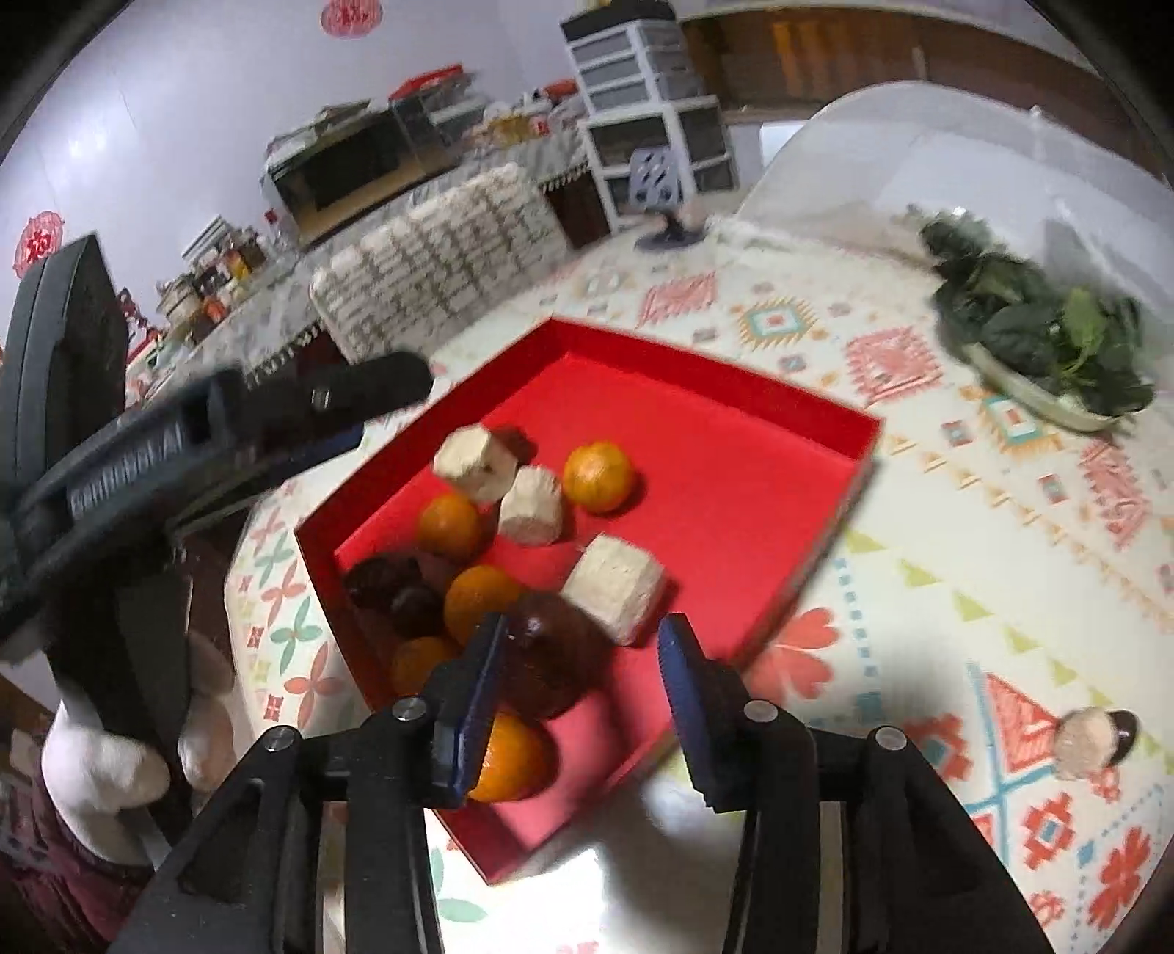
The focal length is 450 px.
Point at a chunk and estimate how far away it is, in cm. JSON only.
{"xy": [617, 584], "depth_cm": 16.0}
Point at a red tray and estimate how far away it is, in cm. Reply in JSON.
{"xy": [752, 465], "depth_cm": 21.1}
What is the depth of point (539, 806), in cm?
14.2
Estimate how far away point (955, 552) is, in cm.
14.9
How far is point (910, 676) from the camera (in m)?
0.13
